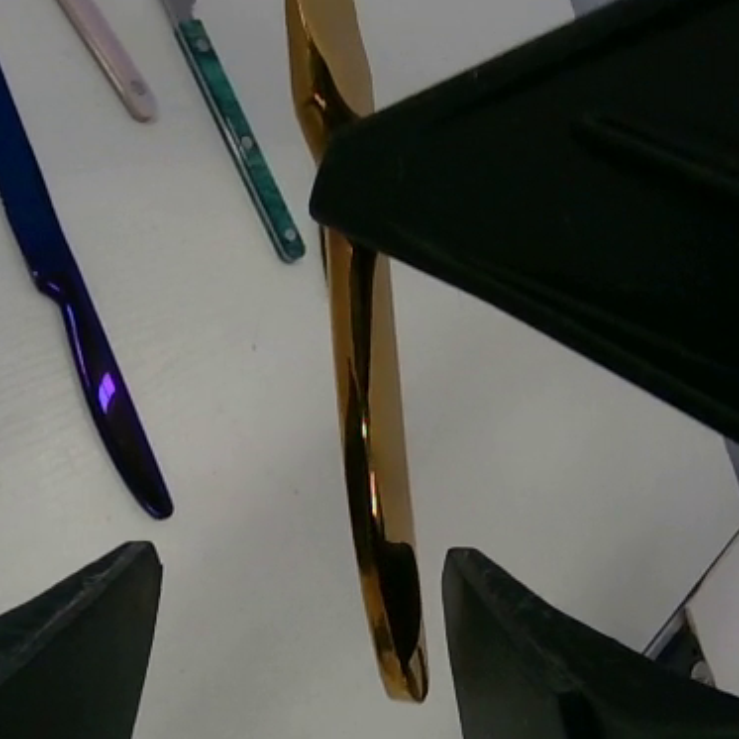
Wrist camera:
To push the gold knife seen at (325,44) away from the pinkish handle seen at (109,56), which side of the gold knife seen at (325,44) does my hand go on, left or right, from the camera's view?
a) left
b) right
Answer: a
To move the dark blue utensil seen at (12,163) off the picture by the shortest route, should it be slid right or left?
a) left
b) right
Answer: a
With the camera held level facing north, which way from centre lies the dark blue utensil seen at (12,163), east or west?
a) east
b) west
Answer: b
